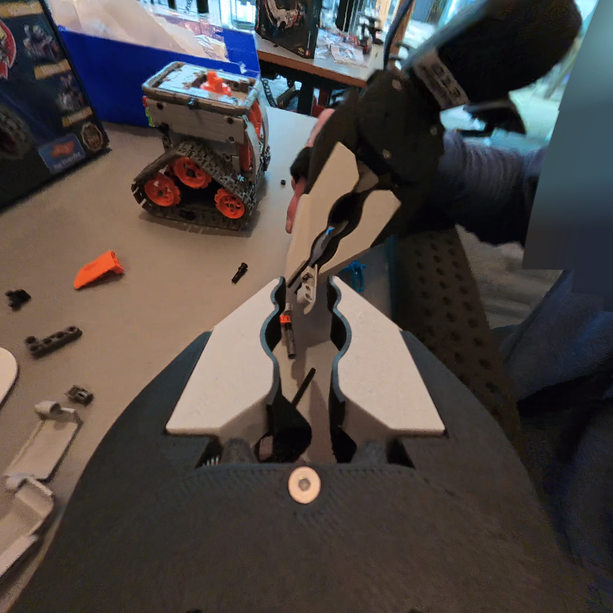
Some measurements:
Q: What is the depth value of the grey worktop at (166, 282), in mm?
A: 250 mm
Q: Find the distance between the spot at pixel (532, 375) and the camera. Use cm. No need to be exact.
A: 23 cm
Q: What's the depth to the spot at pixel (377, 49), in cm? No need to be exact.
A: 179 cm
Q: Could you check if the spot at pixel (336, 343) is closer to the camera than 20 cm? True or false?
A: True
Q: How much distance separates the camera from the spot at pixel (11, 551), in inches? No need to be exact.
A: 5 in
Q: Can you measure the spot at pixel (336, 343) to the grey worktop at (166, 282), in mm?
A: 209 mm
